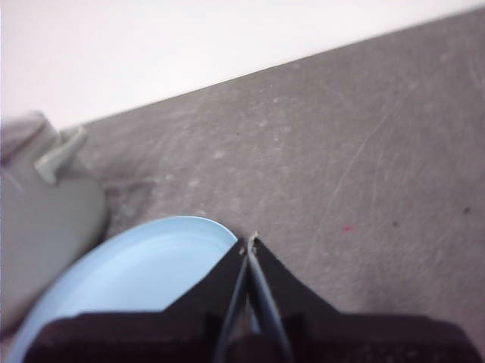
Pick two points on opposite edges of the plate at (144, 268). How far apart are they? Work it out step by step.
Real span: about 18.9 cm
Edges: (31, 311), (234, 236)
Span in pixels = sqrt((234 - 31)^2 + (311 - 236)^2) = 216 px
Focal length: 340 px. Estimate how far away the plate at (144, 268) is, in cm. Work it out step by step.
Distance from the camera = focal length * real span / span in pixels = 340 * 18.9 / 216 = 29.7 cm
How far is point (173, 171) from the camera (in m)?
0.487
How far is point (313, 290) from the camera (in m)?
0.253
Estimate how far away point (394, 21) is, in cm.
65.7
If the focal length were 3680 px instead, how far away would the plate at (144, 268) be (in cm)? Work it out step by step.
Distance from the camera = focal length * real span / span in pixels = 3680 * 18.9 / 216 = 322.0 cm
